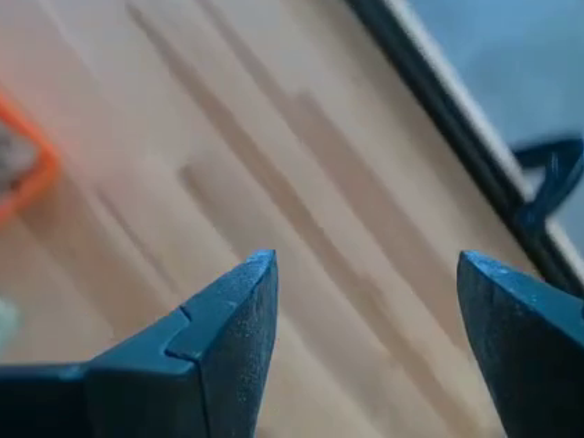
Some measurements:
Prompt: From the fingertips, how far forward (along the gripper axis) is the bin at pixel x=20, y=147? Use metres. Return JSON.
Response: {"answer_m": 0.165}

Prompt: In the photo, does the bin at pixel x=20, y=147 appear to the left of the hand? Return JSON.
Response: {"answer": true}

